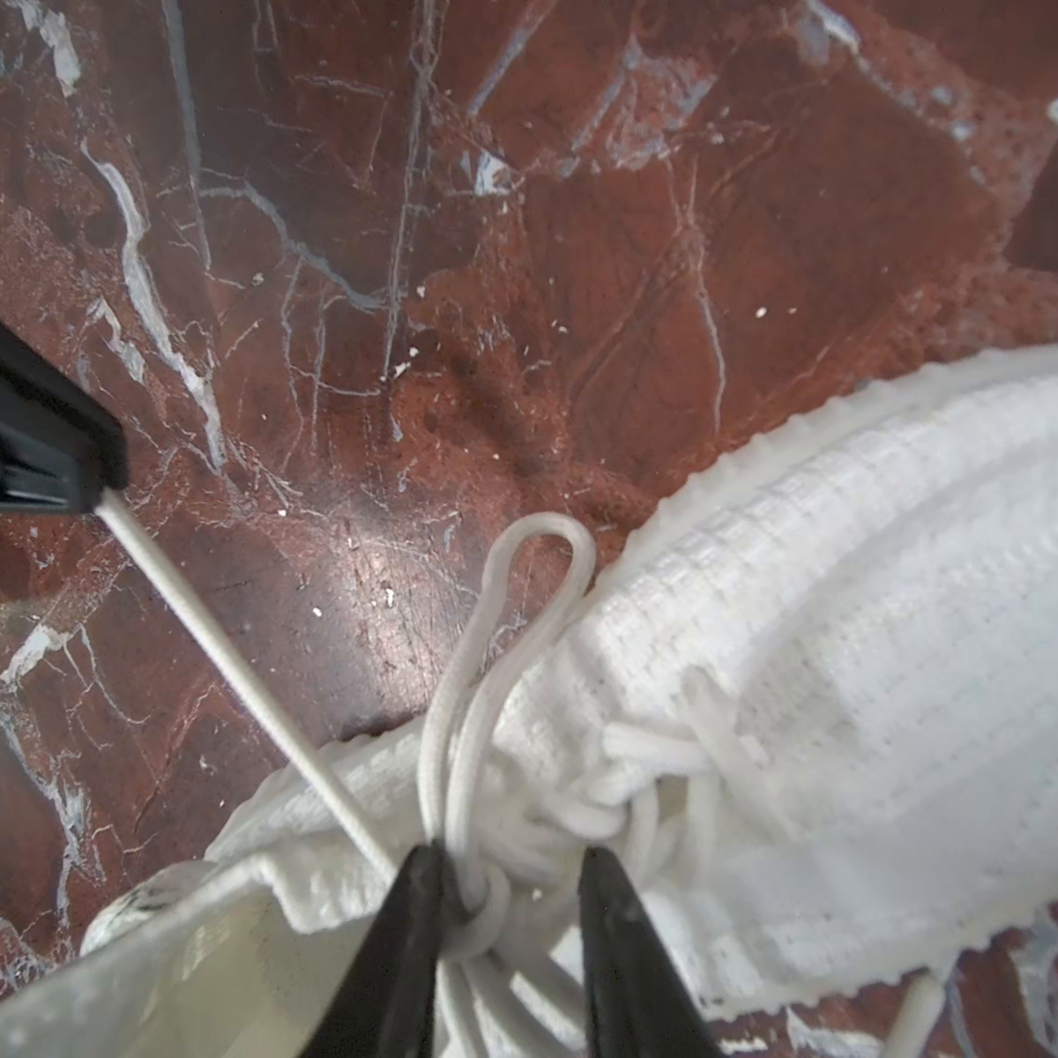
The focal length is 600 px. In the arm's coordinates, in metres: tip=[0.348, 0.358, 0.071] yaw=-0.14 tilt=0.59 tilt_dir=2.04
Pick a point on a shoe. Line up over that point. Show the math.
Shoe: pixel (941, 641)
Going straight down, the gripper lands at: (499, 874)
Error right in the image ≈ 0.068 m
Error up in the image ≈ 0.034 m
Image right, in the arm's axes = (cos(yaw), sin(yaw)) = (cos(-0.14), sin(-0.14)) = (0.990, -0.140)
Image up, in the arm's axes = (-sin(yaw), cos(yaw)) = (0.140, 0.990)
Move = error right × image right + error up × image up = 0.068 × (0.990, -0.140) + 0.034 × (0.140, 0.990) = (0.072, 0.024) m
Goal = tip + move = (0.348, 0.358) + (0.072, 0.024) = (0.420, 0.382) m
Length of the move = √(0.072² + 0.024²) = 0.076 m
Already lined up (within 0.02 m)? 0.076 ≥ 0.02, so no
